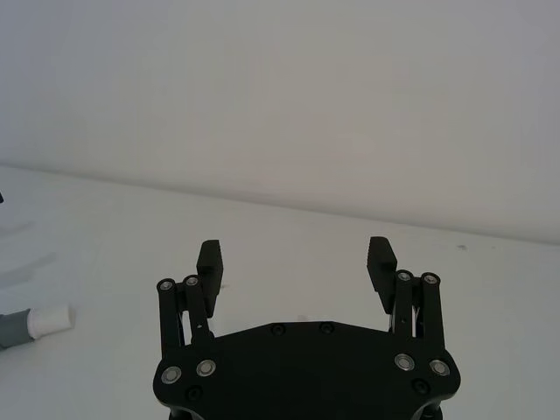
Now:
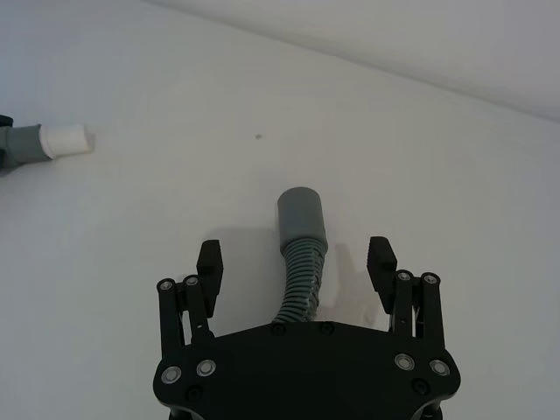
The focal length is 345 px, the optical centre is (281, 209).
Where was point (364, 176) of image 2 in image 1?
[309, 312]
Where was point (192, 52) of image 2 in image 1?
[156, 225]
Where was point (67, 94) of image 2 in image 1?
[48, 275]
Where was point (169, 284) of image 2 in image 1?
on the gripper
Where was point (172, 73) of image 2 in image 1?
[141, 245]
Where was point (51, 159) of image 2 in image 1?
[34, 340]
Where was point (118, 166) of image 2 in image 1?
[98, 336]
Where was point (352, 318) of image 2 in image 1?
out of view
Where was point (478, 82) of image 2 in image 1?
[383, 221]
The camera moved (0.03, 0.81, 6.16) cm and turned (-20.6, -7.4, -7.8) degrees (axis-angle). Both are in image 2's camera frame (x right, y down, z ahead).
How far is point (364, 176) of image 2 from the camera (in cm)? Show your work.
Match in image 1: (309, 312)
Lens distortion: small
With the camera's turn undone = (309, 312) rotated by (20.6, 7.4, 7.8) degrees = (347, 192)
Parallax in x = 347 - 364 = -17 px
Pixels from centre = 347 - 281 = 66 px
Depth = (focal length * move right - pixels from centre * move ahead) / parallax = (345 * 0.03 - 66 * 6.16) / (-17) = (10.35 - 406.56) / (-17) = -396.21 / (-17) = 23.3 cm
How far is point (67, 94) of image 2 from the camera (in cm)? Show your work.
Match in image 1: (48, 275)
Lens distortion: small
With the camera's turn undone = (48, 275) rotated by (20.6, 7.4, 7.8) degrees = (108, 122)
Parallax in x = 108 - 67 = 41 px
Pixels from centre = 108 - 281 = -173 px
Depth = (focal length * move right - pixels from centre * move ahead) / parallax = (345 * 0.03 - (-173) * 6.16) / 41 = (10.35 - (-1065.68)) / 41 = 1076.03 / 41 = 26.2 cm
